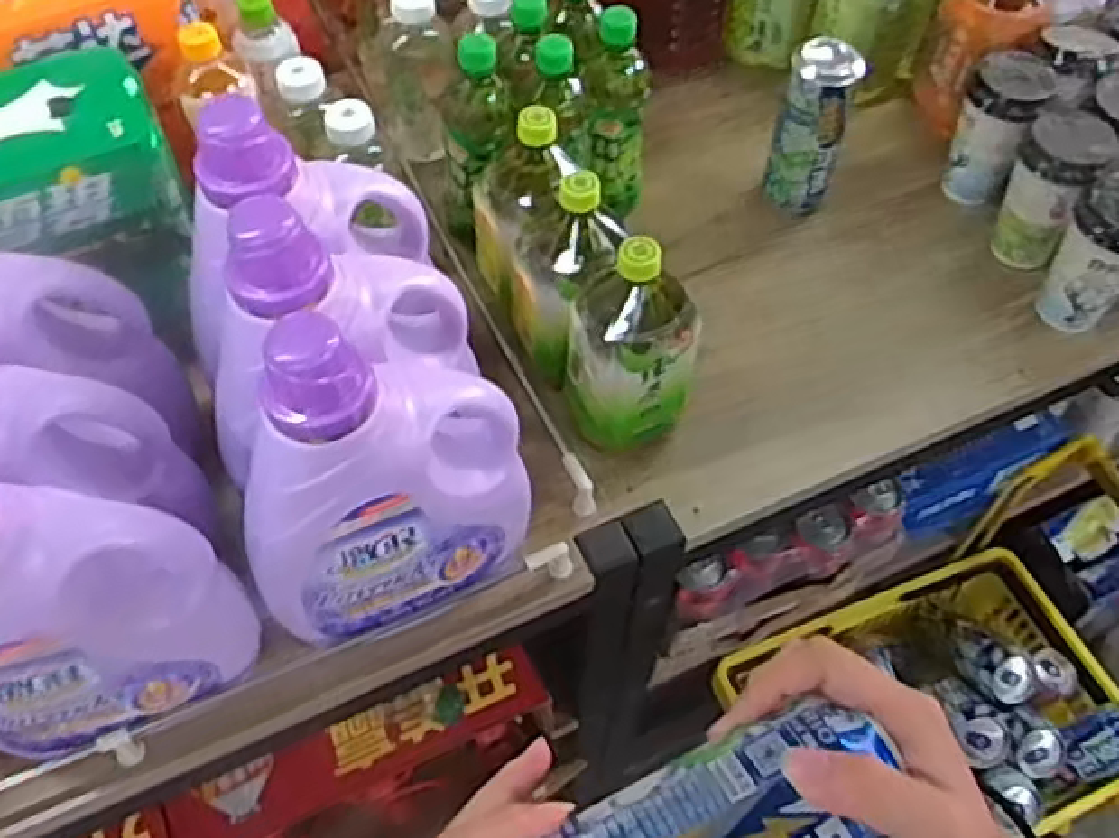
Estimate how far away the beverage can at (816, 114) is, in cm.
99.0
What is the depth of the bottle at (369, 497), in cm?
66.1
